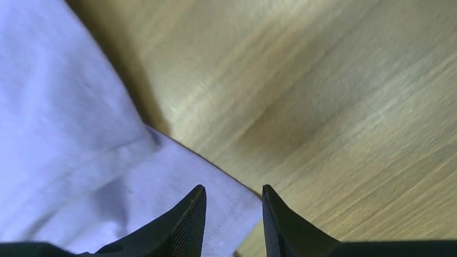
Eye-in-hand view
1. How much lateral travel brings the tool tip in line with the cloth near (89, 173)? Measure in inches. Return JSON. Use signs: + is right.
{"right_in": -3.1}
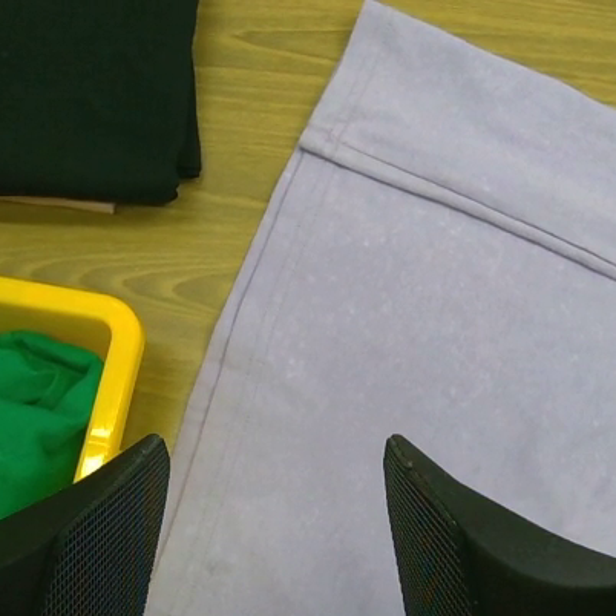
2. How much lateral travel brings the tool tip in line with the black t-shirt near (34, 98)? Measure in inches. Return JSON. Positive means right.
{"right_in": -5.0}
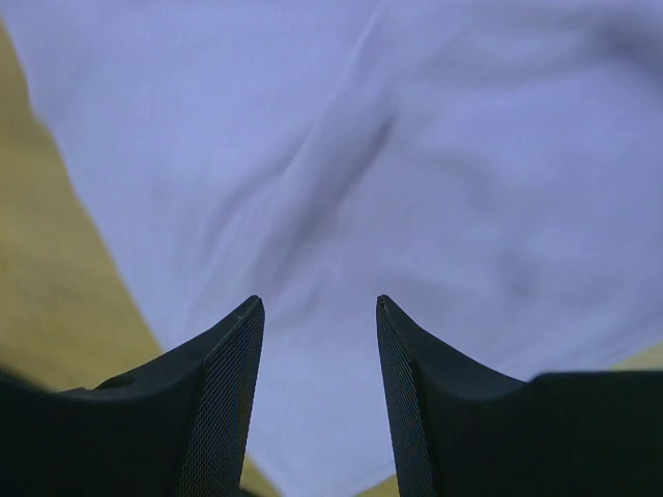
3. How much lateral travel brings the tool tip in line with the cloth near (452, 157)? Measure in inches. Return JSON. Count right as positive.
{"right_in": 2.6}
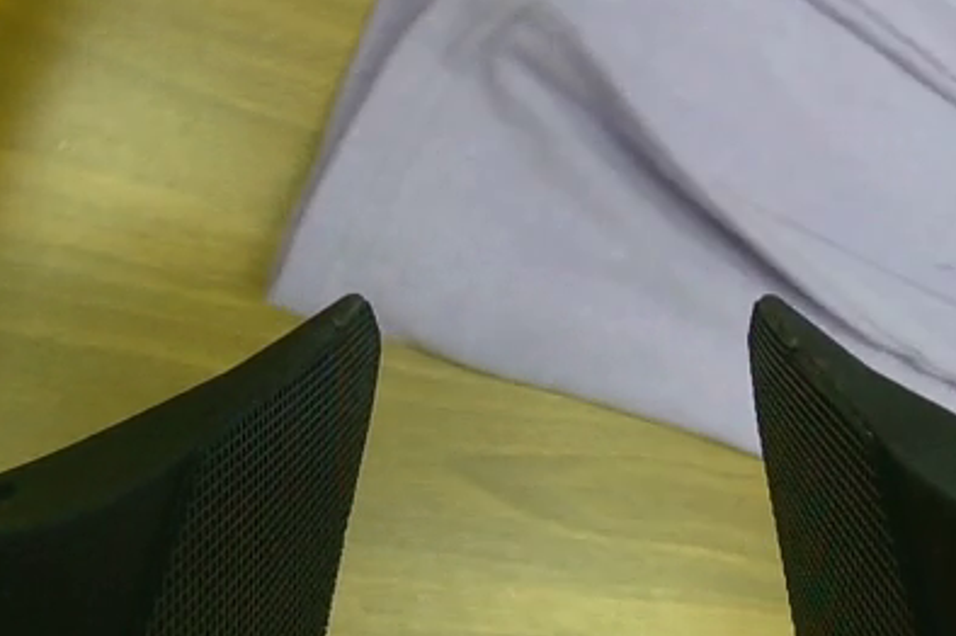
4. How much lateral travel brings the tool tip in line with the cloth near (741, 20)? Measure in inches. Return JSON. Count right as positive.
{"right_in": 2.1}
